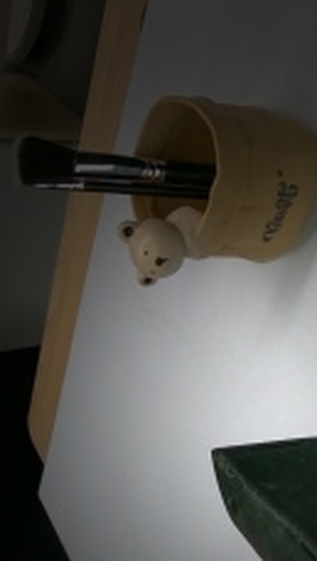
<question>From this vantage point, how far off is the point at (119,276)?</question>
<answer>about 45.4 cm</answer>
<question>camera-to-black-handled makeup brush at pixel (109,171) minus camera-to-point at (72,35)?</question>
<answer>about -144.0 cm</answer>
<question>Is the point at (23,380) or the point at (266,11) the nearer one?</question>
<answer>the point at (266,11)</answer>
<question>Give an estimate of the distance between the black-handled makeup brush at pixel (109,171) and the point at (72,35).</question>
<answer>about 163.6 cm</answer>
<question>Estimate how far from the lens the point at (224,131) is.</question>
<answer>about 22.7 cm</answer>
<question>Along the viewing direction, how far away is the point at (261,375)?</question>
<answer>about 32.6 cm</answer>
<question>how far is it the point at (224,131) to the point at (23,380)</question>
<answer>about 156.5 cm</answer>
